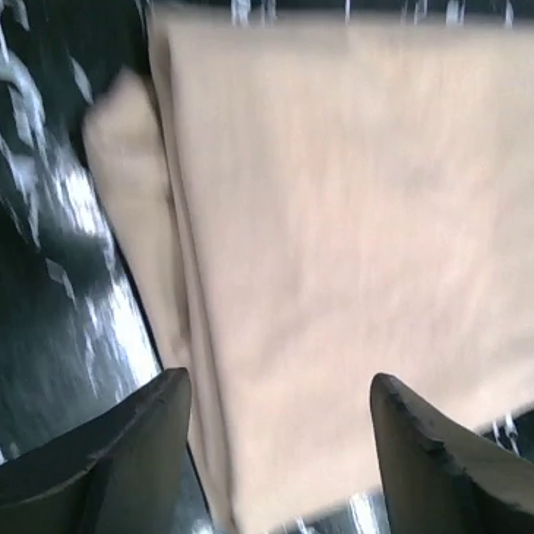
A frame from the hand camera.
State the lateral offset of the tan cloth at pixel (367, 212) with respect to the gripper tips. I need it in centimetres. Right 3.7 centimetres.
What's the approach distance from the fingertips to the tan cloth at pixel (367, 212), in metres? 0.116 metres.
